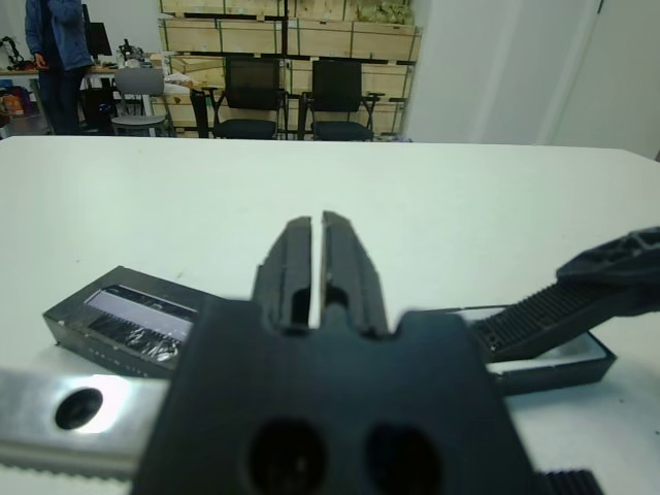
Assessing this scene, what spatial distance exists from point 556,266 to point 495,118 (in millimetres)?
2720

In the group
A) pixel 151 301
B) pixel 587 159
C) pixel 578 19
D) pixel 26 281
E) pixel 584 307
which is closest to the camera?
pixel 584 307

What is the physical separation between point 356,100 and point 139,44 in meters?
2.32

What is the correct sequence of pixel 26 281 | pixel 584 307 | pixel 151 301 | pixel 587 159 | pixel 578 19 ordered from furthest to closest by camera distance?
pixel 578 19 → pixel 587 159 → pixel 26 281 → pixel 151 301 → pixel 584 307

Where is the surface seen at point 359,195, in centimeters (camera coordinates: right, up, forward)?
(6.0, 7.2, 40.5)

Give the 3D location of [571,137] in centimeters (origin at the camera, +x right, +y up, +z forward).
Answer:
(194.5, 84.6, 226.2)

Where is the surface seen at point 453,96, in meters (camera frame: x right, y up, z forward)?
(1.105, 1.220, 2.414)

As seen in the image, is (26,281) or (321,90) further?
(321,90)

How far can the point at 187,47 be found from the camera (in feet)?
8.31

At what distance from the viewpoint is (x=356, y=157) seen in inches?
21.15

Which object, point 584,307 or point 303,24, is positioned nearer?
point 584,307

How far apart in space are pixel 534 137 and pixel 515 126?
20.0 centimetres

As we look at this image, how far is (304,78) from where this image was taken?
2.44 m

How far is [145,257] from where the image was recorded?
273 mm

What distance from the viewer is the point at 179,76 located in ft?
8.12

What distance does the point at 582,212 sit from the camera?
38.5 centimetres

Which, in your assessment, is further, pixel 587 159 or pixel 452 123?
pixel 452 123

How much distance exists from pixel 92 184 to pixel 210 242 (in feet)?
0.77

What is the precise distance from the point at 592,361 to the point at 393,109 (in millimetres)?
2780

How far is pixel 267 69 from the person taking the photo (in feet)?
7.23

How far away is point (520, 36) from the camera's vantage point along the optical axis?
2165 millimetres

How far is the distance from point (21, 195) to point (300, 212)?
13.56 inches

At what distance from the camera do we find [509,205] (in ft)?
1.30
